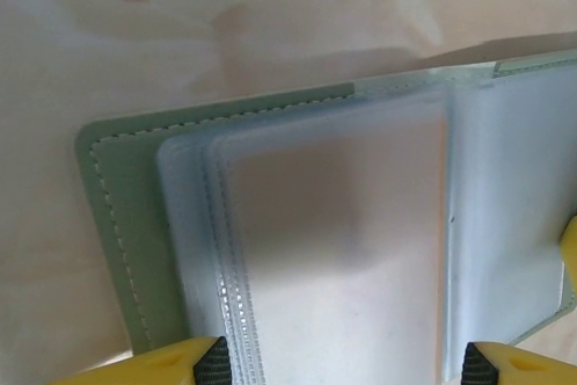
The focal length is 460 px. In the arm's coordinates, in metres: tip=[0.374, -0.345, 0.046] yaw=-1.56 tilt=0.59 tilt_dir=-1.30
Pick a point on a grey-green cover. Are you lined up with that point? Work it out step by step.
Grey-green cover: pixel (109, 227)
Going straight down, the gripper lands at: (304, 318)
Error right in the picture ~ -0.038 m
Error up in the picture ~ 0.028 m
Picture right, in the arm's axes = (cos(yaw), sin(yaw)) = (cos(-1.56), sin(-1.56)) = (0.011, -1.000)
Picture up, in the arm's axes = (-sin(yaw), cos(yaw)) = (1.000, 0.011)
Move = error right * picture right + error up * picture up = -0.038 * (0.011, -1.000) + 0.028 * (1.000, 0.011) = (0.028, 0.038) m
Target = tip + move = (0.374, -0.345) + (0.028, 0.038) = (0.402, -0.307) m
Length of the move = sqrt(0.028**2 + 0.038**2) = 0.047 m
Lined up (within 0.02 m)? 0.047 >= 0.02, so no
